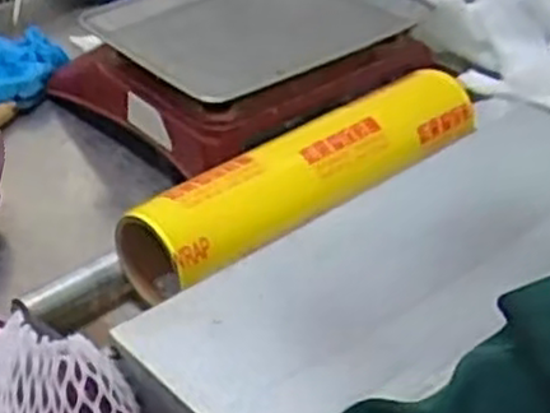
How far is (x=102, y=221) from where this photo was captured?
0.97m

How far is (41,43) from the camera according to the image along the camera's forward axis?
114.1 centimetres

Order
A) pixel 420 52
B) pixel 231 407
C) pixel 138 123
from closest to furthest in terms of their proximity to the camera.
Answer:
pixel 231 407 < pixel 138 123 < pixel 420 52

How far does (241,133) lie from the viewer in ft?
3.18

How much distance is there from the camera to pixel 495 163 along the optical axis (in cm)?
83.6

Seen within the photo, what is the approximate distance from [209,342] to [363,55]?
0.54m

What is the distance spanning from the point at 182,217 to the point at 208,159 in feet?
0.66

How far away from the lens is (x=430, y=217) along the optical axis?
0.74 metres

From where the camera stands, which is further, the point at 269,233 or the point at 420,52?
the point at 420,52

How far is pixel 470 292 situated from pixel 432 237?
6.3 centimetres

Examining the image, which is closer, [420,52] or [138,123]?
[138,123]

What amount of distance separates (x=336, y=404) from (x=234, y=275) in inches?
5.22

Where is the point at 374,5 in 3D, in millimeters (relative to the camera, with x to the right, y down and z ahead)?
(120, -248, 1209)

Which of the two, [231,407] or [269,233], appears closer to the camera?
[231,407]

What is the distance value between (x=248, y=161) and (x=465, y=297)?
22.7cm

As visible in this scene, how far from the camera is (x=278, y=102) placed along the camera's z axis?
3.259 ft

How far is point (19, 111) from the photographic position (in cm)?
107.7

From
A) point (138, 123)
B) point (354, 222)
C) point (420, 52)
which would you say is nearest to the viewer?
point (354, 222)

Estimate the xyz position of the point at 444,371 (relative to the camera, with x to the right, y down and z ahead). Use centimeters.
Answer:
(10.9, 10.8, 60.6)

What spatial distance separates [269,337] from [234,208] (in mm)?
175

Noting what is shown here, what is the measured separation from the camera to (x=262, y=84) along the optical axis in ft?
3.12

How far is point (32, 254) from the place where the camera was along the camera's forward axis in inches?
34.84

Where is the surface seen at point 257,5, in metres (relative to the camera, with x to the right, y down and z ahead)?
(-0.025, -0.252, 1.198)
